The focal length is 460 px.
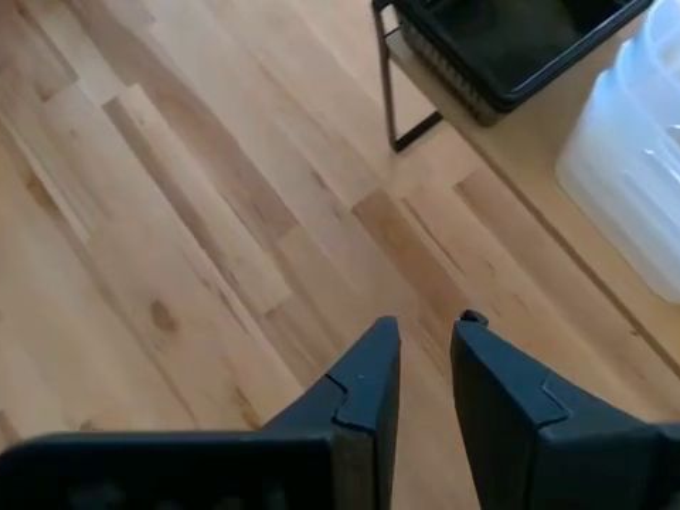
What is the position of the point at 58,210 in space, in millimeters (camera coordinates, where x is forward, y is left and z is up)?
(472, 272, 43)

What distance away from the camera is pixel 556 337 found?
0.402m

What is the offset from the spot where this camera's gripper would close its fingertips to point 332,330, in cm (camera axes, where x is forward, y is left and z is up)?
(31.4, 2.7, -5.0)

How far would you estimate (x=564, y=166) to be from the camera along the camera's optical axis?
26.6 centimetres

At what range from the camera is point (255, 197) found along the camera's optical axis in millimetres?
456

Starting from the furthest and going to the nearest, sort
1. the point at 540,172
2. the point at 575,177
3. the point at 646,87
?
the point at 540,172, the point at 575,177, the point at 646,87

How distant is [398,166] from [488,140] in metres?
0.164

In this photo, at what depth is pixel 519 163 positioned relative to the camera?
0.937 ft

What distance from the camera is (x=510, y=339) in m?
0.406

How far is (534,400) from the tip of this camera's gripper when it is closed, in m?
0.044

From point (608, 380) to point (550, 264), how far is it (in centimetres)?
11.6

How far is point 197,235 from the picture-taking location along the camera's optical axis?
45.2cm

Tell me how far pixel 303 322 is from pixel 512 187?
8.83 inches

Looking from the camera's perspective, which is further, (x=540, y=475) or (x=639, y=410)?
(x=639, y=410)

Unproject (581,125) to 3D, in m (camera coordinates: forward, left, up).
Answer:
(0.227, -0.125, 0.067)

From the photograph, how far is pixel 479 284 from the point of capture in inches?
16.49

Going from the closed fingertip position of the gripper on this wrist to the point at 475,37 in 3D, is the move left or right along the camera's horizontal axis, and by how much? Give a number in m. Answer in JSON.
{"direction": "right", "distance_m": 0.052}

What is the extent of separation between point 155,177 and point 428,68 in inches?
11.71

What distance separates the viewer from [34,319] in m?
0.449

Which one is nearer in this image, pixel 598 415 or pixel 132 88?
pixel 598 415

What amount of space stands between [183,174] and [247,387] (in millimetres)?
215

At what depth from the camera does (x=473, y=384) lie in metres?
0.083

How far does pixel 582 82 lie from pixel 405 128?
0.192 metres

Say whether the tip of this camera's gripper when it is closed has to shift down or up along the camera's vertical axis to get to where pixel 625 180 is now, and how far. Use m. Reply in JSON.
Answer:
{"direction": "up", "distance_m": 0.057}

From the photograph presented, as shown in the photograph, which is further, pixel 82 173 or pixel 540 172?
pixel 82 173

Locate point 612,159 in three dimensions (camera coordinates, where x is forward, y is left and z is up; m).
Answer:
(0.217, -0.136, 0.048)

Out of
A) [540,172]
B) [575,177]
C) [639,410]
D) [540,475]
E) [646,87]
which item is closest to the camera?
[540,475]
